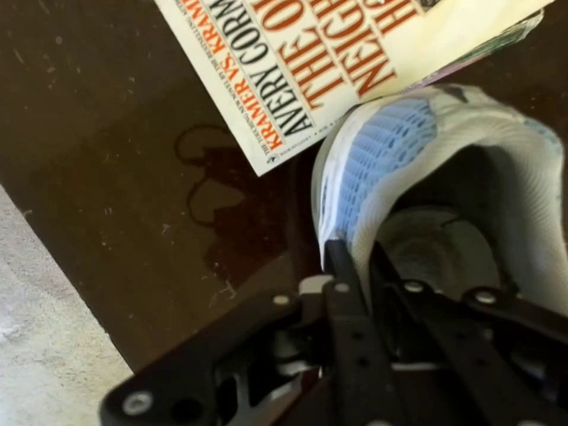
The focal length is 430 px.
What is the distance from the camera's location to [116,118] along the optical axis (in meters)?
0.26

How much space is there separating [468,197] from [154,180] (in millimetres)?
179

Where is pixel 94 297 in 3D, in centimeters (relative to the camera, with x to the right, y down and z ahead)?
(-12.0, 5.3, 27.3)

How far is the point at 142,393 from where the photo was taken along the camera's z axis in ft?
0.28

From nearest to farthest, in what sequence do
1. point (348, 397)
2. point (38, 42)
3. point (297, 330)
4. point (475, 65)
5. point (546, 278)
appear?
point (348, 397) < point (297, 330) < point (546, 278) < point (38, 42) < point (475, 65)

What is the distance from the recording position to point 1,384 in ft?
3.93

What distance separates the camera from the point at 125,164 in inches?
10.37

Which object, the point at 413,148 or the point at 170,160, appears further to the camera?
the point at 170,160

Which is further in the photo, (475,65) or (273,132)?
(475,65)

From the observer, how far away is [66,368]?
3.934ft

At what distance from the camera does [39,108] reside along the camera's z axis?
25.5cm

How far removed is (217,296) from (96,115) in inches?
5.21

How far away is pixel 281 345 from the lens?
11.8cm

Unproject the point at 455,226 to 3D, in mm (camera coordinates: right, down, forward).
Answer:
(72, 6, 182)

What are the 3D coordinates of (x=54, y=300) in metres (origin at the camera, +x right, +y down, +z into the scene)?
(-0.622, 0.239, 1.169)

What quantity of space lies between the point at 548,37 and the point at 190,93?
224 millimetres

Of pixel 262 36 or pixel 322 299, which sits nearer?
pixel 322 299

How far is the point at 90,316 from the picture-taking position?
115.6 centimetres

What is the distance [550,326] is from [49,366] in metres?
1.36

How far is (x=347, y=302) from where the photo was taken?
0.392 feet

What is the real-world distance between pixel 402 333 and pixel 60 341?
129.0 cm

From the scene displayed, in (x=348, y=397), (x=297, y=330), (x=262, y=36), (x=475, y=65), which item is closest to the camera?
(x=348, y=397)

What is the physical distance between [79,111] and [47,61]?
0.03 m
